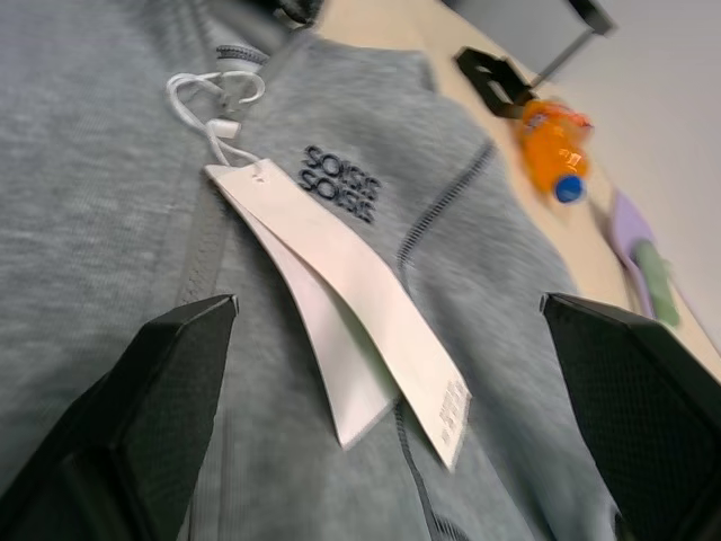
Prompt: In this picture, how far from the camera is the spot at pixel (341, 503), in inches?
Response: around 5.2 inches

Prompt: How far is the spot at pixel (256, 462) from where the picture was taken, in inches?
Response: around 4.9 inches

Prompt: distance camera the spot at pixel (213, 188)
(in inches)
Response: around 6.3 inches

Prompt: Where along the depth axis is the spot at pixel (687, 397), counting from the camera, in inches?
Response: around 2.4 inches

Prompt: I'm wondering how far the spot at pixel (256, 462) is from the spot at pixel (341, 503). (in inches)
Response: around 1.1 inches

Prompt: depth from camera for the spot at pixel (331, 388)
(in inches)
Response: around 5.7 inches

Prompt: So how far is the spot at pixel (622, 230) from the spot at pixel (213, 188), in inches?
Response: around 21.2 inches

